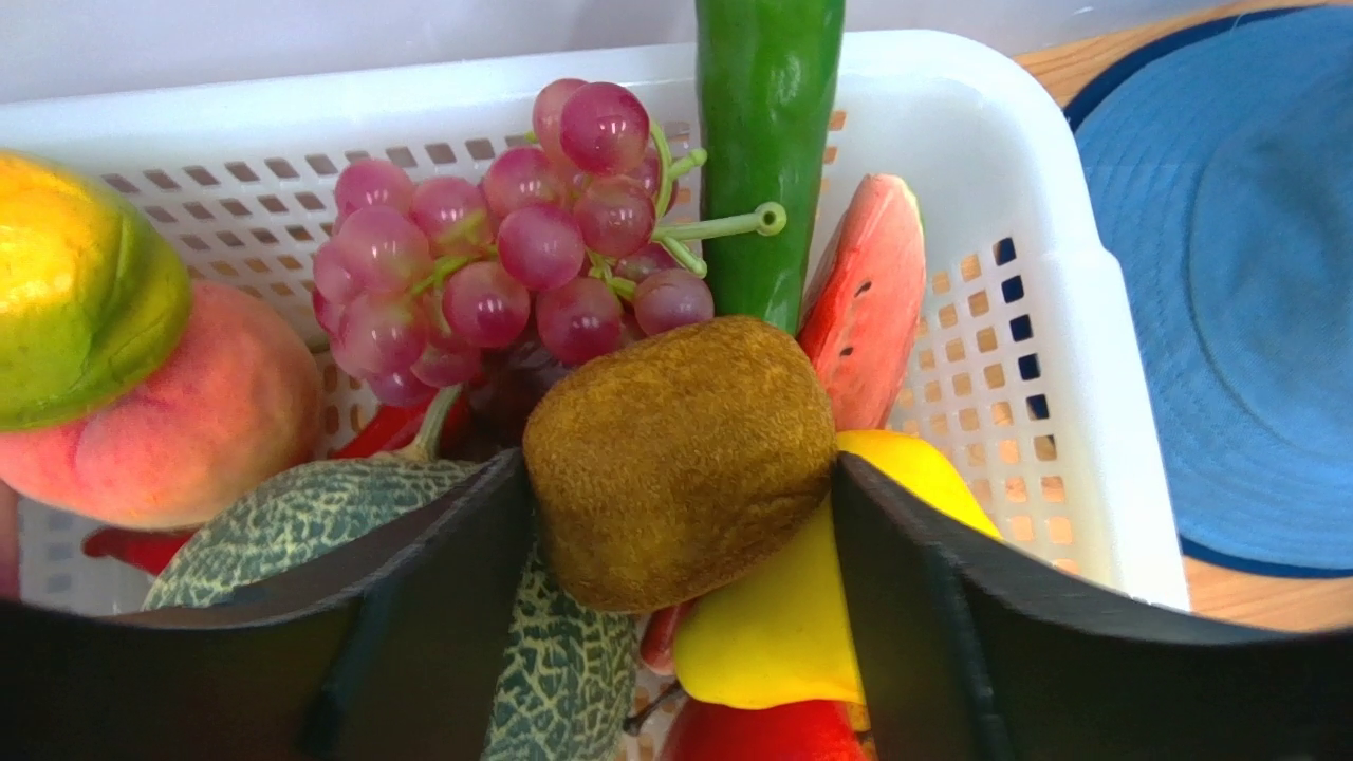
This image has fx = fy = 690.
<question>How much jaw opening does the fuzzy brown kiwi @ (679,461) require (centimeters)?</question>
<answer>~5.7cm</answer>
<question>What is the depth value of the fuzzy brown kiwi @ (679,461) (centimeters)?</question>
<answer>~11.7cm</answer>
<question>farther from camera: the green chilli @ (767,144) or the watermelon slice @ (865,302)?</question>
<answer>the watermelon slice</answer>
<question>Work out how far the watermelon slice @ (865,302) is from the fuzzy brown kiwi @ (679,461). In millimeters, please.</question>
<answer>~86mm</answer>
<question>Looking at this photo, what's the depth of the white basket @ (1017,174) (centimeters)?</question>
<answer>~16.9cm</answer>
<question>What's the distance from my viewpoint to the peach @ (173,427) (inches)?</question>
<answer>~7.1in</answer>
